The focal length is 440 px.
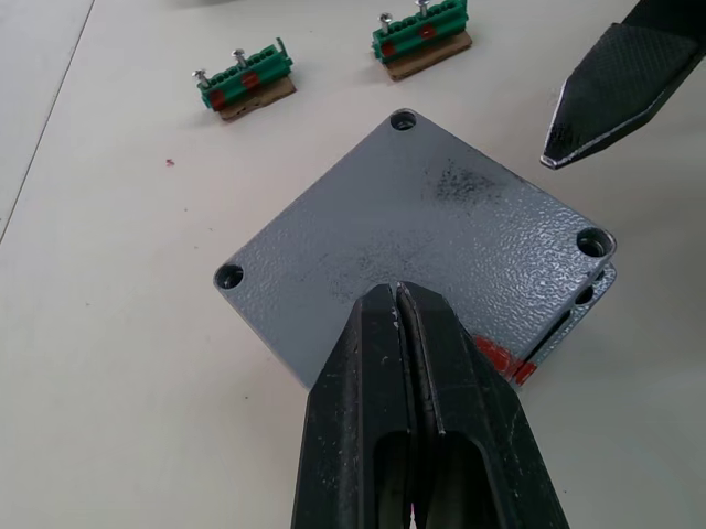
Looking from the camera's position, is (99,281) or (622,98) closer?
(622,98)

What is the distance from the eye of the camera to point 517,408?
0.209ft

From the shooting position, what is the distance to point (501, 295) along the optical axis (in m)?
0.100

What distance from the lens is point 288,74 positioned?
0.716 ft

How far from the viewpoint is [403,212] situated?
0.115 metres

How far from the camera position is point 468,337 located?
0.077 meters

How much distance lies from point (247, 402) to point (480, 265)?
9.3 cm

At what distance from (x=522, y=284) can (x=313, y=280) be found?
0.165ft

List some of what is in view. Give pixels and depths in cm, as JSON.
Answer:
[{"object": "lid", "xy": [413, 248], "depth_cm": 11.0}]

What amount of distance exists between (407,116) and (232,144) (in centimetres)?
10.6

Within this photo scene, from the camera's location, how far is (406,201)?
4.57 inches

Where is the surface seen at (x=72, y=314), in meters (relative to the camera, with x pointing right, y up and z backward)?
(-0.117, -0.021, -0.180)

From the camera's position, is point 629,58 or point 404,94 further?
point 404,94

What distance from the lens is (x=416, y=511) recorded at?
0.067 meters

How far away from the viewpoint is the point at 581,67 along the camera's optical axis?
0.385 ft

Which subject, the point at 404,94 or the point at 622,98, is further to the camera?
the point at 404,94

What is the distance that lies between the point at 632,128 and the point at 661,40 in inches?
0.85

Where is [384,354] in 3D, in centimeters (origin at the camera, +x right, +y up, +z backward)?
(0.5, -1.4, -6.9)
